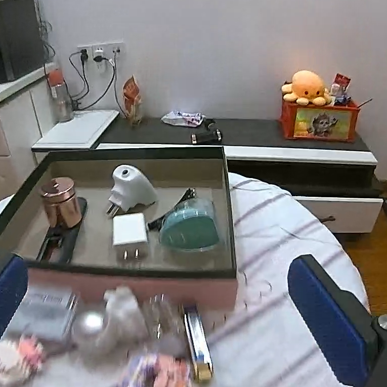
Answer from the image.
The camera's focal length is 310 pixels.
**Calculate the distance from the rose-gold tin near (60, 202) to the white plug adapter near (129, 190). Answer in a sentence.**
The distance separating the rose-gold tin near (60, 202) and the white plug adapter near (129, 190) is roughly 9.1 cm.

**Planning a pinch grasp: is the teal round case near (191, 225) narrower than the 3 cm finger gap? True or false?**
false

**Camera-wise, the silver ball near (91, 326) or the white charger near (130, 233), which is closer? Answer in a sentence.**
Looking at the silver ball near (91, 326) and the white charger near (130, 233), what sits nearer the lens is the silver ball.

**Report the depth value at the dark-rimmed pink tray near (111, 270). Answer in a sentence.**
The dark-rimmed pink tray near (111, 270) lies at roughly 27.7 cm from the camera.

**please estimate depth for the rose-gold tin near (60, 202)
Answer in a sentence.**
Looking through the camera, the rose-gold tin near (60, 202) is about 37.5 cm away.

